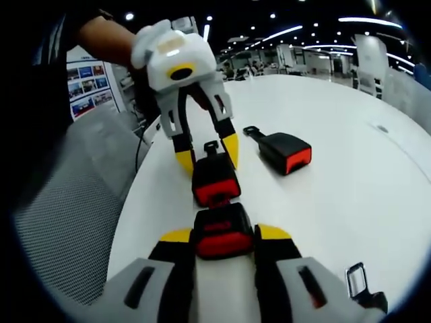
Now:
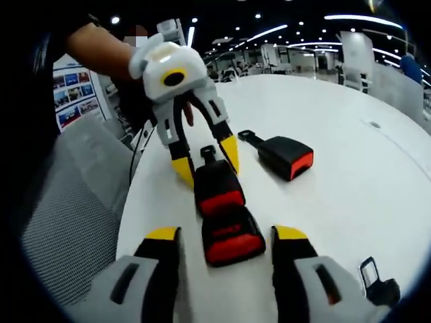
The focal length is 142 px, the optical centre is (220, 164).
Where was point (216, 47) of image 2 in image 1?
[232, 45]
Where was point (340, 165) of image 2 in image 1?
[341, 164]
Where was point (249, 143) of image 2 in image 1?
[252, 138]
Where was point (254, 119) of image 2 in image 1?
[263, 117]
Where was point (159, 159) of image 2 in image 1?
[167, 152]
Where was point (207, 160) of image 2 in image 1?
[209, 153]
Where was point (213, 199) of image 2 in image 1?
[208, 186]
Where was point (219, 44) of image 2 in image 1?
[234, 43]
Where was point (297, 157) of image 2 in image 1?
[294, 151]
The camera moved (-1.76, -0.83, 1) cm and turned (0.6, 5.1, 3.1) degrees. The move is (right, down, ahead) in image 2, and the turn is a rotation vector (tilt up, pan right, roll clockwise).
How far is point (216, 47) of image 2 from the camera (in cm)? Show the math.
Same point in image 1: (232, 45)
Lens distortion: too large to triangulate
Estimated depth ≈ 472.9 cm
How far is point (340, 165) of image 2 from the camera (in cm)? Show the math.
Same point in image 1: (341, 164)
Lens distortion: too large to triangulate
Estimated depth ≈ 15.1 cm
